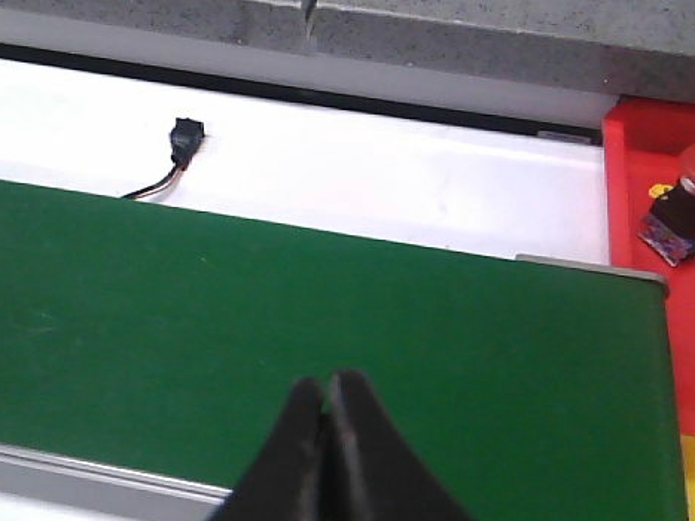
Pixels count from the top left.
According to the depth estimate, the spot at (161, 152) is 53.1cm from the camera.
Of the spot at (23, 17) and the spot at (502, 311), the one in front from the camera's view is the spot at (502, 311).
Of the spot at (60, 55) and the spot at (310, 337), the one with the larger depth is the spot at (60, 55).
